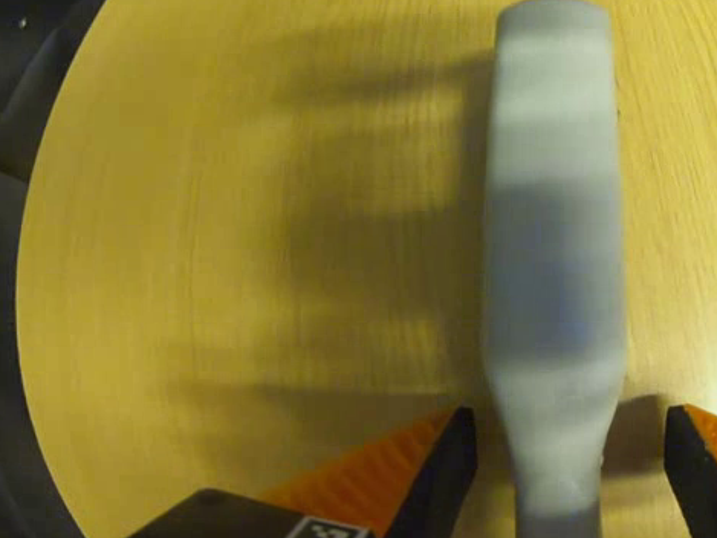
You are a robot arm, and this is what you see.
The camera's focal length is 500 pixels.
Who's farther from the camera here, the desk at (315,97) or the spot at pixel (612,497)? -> the desk at (315,97)
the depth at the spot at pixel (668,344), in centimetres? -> 12.9 centimetres
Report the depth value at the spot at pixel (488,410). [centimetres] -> 15.0 centimetres
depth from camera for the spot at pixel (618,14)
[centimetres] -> 14.9 centimetres
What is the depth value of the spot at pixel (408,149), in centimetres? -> 17.5 centimetres
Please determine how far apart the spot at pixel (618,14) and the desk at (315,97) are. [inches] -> 5.2 inches
